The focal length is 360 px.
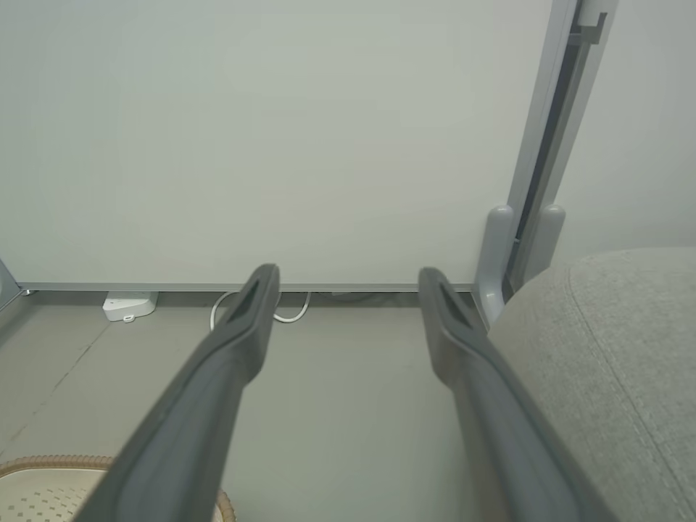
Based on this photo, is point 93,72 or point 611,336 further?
point 93,72

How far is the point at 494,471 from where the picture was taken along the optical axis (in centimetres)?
5.7

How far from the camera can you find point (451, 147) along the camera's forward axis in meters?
0.506

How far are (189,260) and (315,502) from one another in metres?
0.444

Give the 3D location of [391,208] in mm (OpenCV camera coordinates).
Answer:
(69, -85, 569)

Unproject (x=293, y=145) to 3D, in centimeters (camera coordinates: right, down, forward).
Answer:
(-8.0, -16.8, 51.4)

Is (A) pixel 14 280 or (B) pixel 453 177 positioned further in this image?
(A) pixel 14 280

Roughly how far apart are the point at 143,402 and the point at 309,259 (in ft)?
1.170

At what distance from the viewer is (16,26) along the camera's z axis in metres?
0.432

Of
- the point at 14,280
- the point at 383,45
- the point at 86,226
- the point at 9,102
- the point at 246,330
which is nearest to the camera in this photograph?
the point at 246,330

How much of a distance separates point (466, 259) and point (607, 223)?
0.757 ft

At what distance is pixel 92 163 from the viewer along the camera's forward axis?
54.4cm

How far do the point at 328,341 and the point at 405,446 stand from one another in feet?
0.756

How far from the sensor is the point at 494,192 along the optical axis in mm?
545

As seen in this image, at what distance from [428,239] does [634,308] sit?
1.253 feet

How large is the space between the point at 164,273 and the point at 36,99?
0.329m

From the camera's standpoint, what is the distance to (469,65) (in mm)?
442

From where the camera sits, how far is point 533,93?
459mm

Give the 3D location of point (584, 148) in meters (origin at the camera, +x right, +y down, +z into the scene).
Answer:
(0.339, -0.162, 0.497)

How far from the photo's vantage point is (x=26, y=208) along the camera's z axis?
1.964ft

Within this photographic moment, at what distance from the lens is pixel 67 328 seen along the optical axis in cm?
70.5

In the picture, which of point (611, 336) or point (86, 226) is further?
point (86, 226)

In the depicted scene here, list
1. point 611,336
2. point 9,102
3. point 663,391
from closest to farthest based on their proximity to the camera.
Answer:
point 663,391 → point 611,336 → point 9,102
